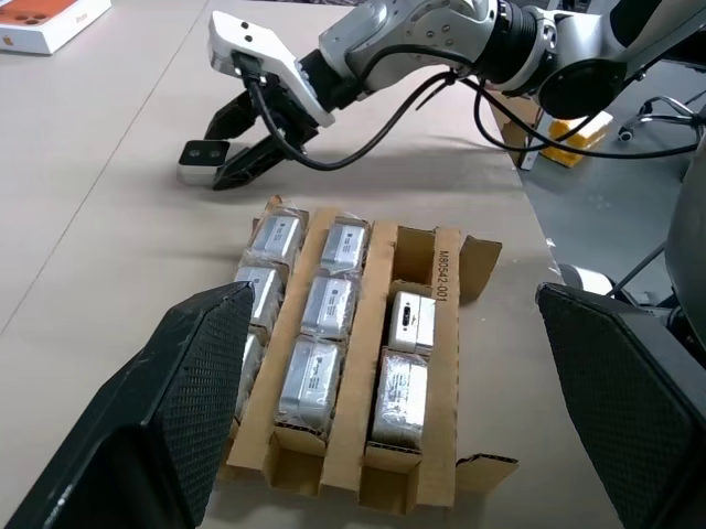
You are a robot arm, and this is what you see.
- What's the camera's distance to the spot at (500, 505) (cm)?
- About 22.6 cm.
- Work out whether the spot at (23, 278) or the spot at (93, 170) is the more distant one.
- The spot at (93, 170).
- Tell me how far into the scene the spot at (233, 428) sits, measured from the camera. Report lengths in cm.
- About 21.6 cm.
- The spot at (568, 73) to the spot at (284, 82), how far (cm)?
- About 21.8 cm.
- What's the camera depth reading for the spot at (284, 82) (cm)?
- About 31.6 cm.
